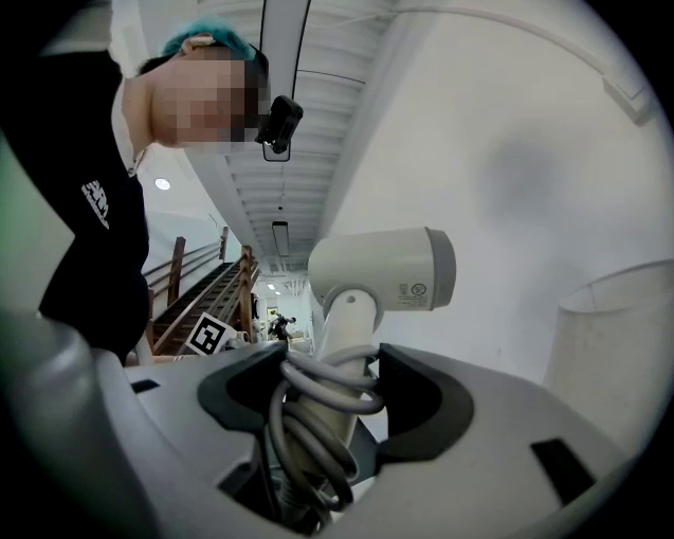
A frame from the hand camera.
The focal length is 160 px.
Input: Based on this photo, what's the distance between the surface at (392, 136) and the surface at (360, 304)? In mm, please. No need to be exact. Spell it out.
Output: eight hundred eighty-six millimetres
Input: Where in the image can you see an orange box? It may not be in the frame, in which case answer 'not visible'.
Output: not visible
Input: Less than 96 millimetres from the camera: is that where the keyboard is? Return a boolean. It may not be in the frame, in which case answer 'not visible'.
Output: not visible
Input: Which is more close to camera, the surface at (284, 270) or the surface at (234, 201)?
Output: the surface at (234, 201)
